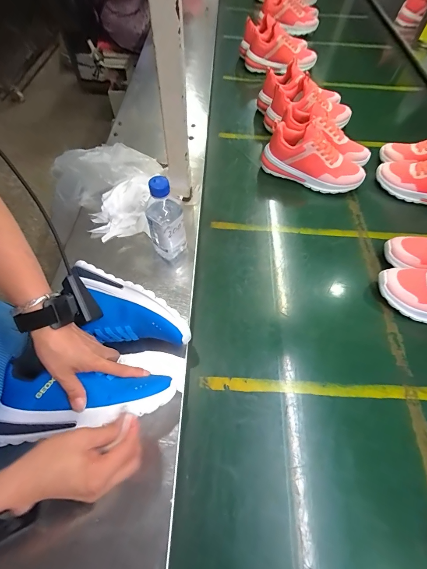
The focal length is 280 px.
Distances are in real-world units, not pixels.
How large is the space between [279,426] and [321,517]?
0.12m

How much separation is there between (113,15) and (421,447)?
1.88 metres

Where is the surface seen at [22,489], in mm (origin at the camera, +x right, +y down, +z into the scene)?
(-174, 189, 247)

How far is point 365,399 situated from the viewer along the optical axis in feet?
1.47

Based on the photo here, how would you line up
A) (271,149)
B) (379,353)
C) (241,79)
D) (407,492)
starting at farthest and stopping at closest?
(241,79) → (271,149) → (379,353) → (407,492)

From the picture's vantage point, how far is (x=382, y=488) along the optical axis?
1.277 ft

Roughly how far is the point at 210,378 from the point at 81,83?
2.32 metres

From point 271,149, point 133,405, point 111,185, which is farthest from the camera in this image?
point 271,149

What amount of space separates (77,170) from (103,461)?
566 millimetres

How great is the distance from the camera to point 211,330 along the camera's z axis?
20.35 inches

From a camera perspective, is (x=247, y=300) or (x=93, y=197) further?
(x=93, y=197)

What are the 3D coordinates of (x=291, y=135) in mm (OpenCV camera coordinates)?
(193, -365, 700)

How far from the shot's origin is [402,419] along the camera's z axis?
0.43 metres

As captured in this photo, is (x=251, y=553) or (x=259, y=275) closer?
(x=251, y=553)

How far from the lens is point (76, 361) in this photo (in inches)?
13.34

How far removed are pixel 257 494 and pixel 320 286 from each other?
384 mm

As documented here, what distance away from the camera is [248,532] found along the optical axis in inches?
14.22

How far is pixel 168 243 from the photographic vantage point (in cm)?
51.6

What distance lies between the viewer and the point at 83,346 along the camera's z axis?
347 mm

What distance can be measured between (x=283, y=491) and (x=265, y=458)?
0.05 meters

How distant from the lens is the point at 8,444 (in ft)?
1.07

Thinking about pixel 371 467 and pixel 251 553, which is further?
pixel 371 467

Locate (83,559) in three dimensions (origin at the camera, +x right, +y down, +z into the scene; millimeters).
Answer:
(-161, 342, 333)
